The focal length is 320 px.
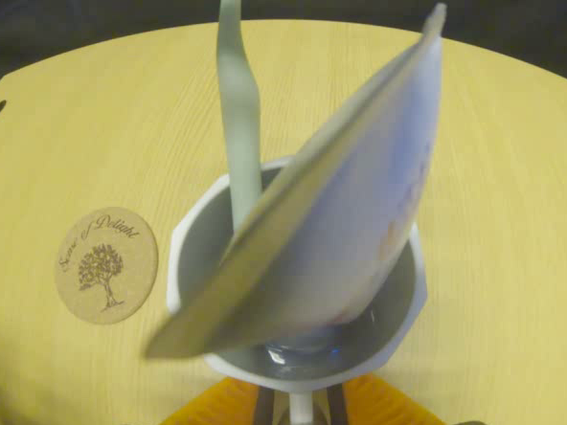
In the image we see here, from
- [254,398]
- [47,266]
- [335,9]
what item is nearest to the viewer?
[254,398]

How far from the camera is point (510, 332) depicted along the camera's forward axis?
0.493ft

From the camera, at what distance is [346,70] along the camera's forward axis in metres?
0.259

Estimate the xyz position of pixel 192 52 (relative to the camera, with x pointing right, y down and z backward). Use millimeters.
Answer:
(-101, -202, -288)

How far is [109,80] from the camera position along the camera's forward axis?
280mm

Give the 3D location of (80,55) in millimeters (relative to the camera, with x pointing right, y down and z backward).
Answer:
(-305, -274, -326)

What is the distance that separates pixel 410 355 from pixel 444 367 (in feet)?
0.087

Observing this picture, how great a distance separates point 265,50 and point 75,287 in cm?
29.9

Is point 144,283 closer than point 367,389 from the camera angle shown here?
No

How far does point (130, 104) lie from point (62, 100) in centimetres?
12.5

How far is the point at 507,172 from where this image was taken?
0.663ft

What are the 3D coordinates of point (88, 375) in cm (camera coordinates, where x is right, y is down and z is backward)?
(-14.0, 12.6, -15.5)

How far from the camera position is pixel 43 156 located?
0.239 metres

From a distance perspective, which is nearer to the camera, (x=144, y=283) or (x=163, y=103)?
(x=144, y=283)

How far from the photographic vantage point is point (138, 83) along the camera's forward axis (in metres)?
0.270

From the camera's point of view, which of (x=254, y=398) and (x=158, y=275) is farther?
(x=158, y=275)

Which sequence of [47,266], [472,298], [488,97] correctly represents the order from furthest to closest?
[488,97] > [47,266] > [472,298]

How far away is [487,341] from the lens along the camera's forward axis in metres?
0.151

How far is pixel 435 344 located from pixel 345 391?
0.293 feet

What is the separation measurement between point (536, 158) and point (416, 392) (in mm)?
246

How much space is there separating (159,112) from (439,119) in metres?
0.242

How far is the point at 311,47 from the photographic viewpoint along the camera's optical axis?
0.278 meters

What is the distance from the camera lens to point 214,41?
295 mm
